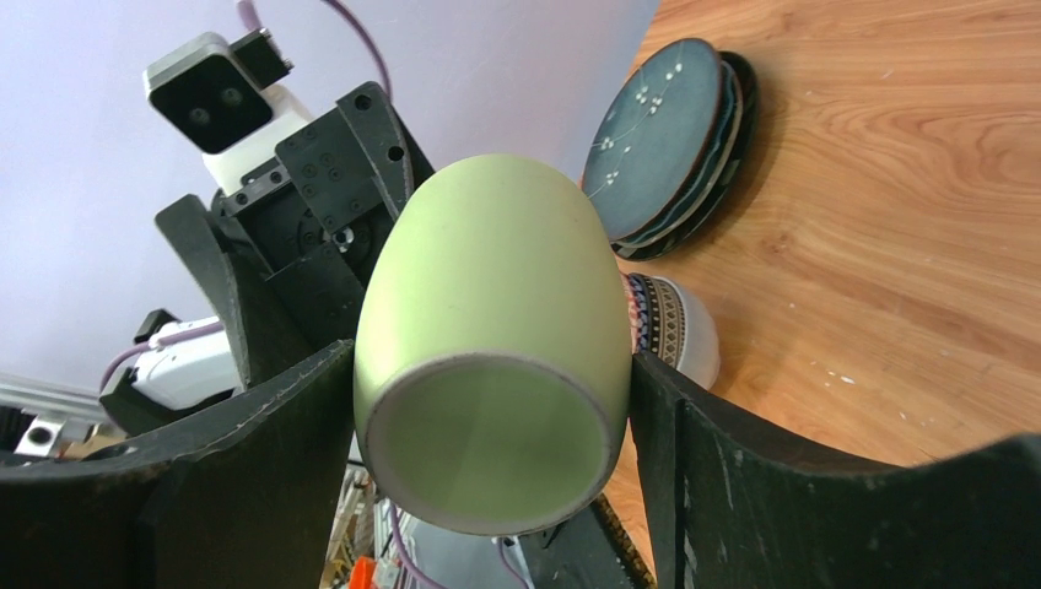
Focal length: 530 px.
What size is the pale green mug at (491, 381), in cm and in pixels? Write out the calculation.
Physical size: about 10.8 cm
Edge pixels: (487, 534), (499, 155)
Size in pixels = sqrt((499 - 487)^2 + (534 - 155)^2) = 379 px
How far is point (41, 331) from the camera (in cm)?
72.8
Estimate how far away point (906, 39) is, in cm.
36.1
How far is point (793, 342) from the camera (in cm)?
36.8
